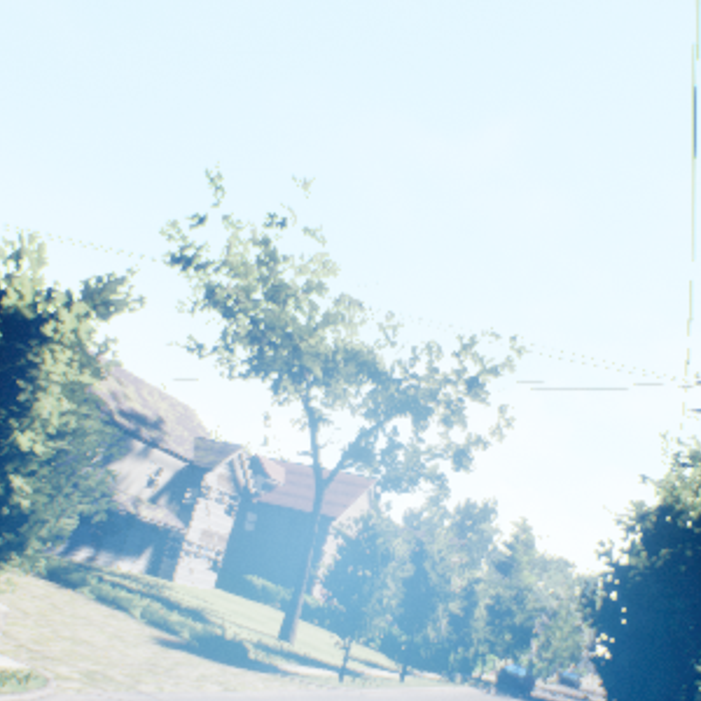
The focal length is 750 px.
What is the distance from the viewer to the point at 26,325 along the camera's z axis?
1245 centimetres

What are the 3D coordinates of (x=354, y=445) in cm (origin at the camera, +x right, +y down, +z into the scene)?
(22, 503, 3741)

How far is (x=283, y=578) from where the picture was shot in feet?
174

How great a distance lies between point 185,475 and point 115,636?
22.8 m

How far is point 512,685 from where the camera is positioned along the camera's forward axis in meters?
44.7

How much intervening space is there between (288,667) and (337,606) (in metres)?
2.87

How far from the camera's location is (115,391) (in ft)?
137

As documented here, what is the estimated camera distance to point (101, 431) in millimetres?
12617

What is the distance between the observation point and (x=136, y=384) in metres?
45.9

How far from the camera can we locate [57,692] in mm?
13043

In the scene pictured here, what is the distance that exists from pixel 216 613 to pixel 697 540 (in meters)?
26.7

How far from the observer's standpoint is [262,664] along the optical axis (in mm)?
24476

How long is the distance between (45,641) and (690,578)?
588 inches

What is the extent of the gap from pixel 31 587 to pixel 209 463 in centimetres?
1929

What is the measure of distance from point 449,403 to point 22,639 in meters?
25.7

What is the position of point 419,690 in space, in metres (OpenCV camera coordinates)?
(2.96, 14.70, 30.03)

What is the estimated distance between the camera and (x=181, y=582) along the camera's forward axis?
4233 cm

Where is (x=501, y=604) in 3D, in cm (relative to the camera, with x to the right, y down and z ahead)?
(958, 1626, 4500)
